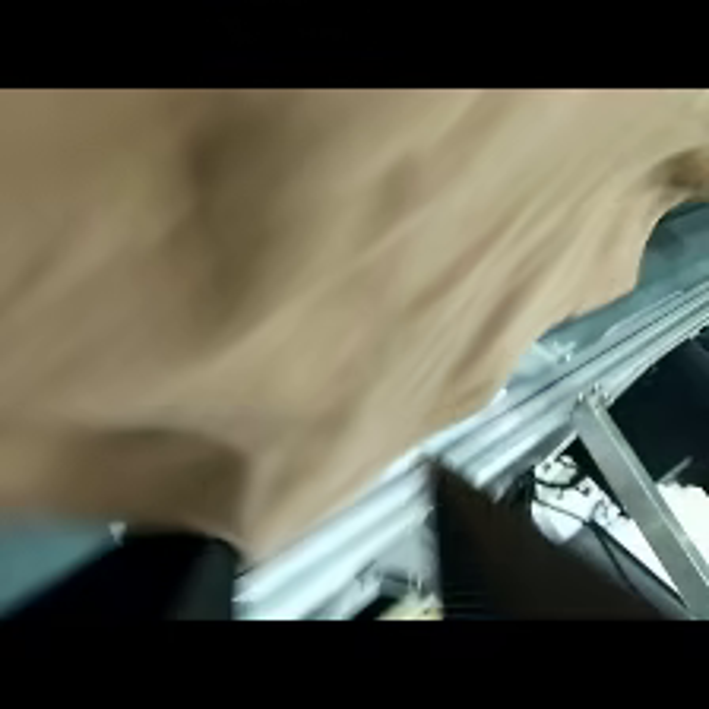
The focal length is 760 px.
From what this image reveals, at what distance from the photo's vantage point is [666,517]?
17.30 inches

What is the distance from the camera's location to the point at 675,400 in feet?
1.956

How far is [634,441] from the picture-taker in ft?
2.016

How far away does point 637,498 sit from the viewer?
45.0 cm

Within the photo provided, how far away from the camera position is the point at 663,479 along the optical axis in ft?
1.977

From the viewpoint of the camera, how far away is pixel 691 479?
592 mm

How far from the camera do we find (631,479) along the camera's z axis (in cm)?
45.4
